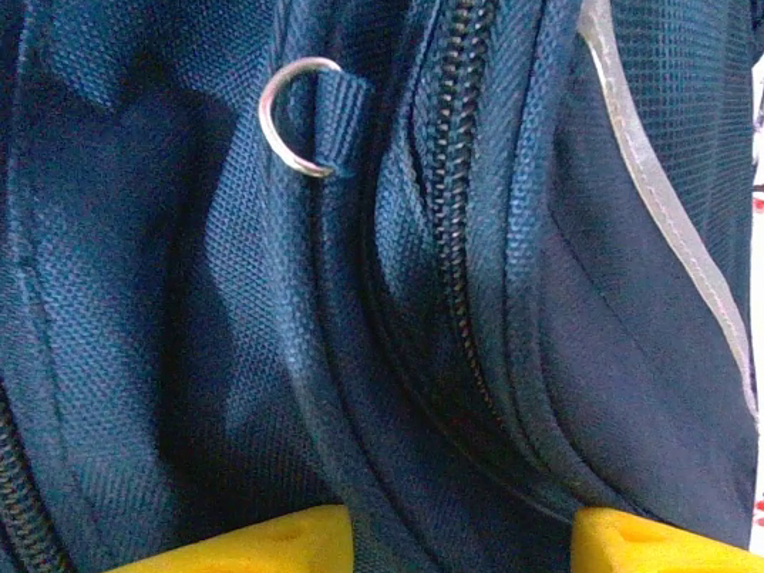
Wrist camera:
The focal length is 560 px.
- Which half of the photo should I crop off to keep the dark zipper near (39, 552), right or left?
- Right
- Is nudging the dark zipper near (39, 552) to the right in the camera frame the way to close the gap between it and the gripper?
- Yes
